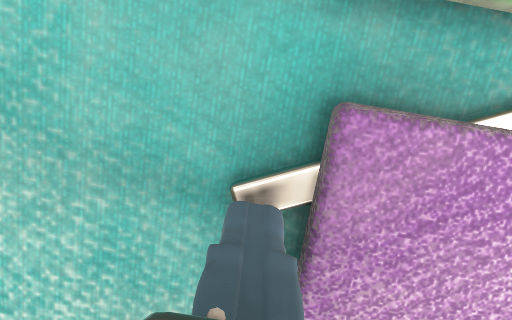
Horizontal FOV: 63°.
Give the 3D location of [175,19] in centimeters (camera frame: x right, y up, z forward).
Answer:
(-3.2, 5.6, 16.5)

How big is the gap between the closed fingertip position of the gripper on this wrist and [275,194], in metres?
0.02

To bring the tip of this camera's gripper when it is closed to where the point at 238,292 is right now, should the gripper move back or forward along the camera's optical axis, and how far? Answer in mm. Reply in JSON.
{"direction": "back", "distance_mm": 61}

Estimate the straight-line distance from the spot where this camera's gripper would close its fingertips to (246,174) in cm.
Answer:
2.5

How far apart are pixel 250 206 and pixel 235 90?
49 millimetres

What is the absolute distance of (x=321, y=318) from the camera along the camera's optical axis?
0.587 feet

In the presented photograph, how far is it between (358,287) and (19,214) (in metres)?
0.15

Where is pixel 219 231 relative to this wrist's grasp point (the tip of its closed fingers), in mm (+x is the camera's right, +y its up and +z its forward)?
(-16, -8, 25)

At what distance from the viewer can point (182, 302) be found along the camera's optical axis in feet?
0.67

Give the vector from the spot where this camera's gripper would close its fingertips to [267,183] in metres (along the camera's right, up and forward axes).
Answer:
(0.006, 0.015, 0.009)

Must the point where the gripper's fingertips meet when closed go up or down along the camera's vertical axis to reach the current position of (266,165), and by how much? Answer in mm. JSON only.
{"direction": "up", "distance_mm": 22}

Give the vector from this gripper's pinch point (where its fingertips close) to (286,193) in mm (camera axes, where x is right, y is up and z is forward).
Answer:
(14, 11, 10)

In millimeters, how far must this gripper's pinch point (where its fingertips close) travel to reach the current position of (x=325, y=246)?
31

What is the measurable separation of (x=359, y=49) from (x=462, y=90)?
0.150 feet

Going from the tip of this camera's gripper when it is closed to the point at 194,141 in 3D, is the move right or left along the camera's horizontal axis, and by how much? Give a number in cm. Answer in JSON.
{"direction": "left", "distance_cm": 2.5}

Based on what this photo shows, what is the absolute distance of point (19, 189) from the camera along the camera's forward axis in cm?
18.8

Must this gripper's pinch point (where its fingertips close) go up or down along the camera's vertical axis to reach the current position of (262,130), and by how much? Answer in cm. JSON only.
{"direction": "up", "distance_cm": 3.7}

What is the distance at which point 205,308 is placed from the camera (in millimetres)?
98

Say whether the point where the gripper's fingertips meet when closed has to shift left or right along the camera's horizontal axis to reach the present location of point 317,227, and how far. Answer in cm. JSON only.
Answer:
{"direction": "right", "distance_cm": 2.6}

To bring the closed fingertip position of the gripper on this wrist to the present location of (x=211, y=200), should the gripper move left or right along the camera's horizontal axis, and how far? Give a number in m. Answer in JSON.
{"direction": "left", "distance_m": 0.019}
